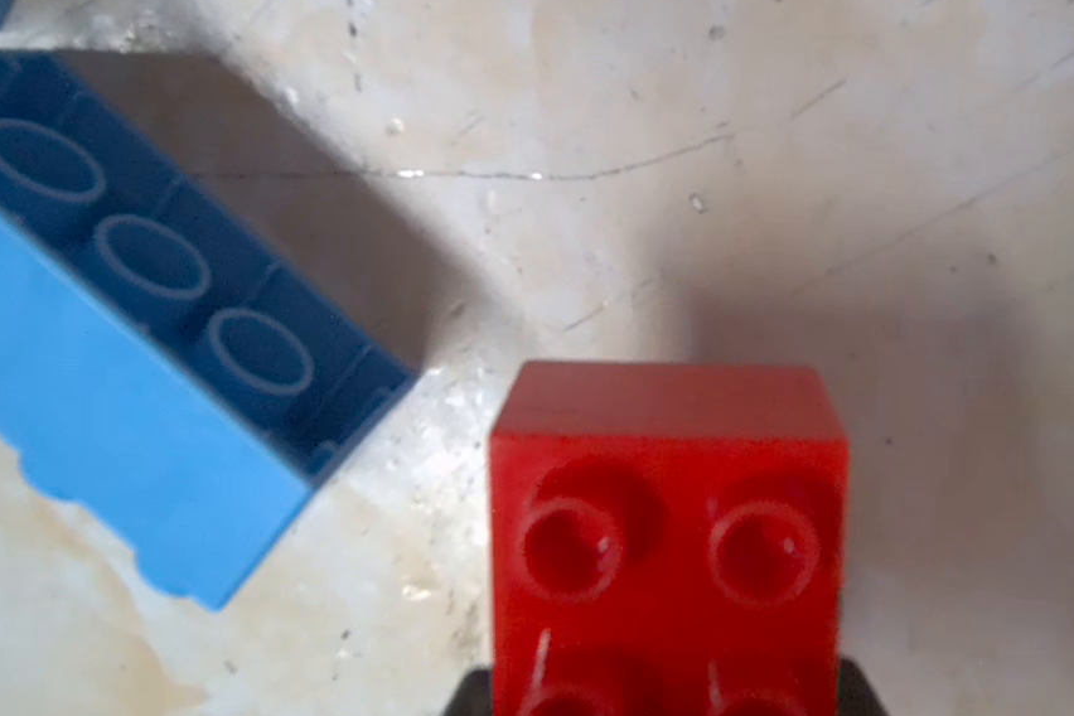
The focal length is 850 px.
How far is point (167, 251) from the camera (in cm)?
10.3
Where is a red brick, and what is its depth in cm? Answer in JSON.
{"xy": [662, 477], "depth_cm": 7.6}
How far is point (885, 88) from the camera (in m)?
0.108
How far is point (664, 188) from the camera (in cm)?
11.2
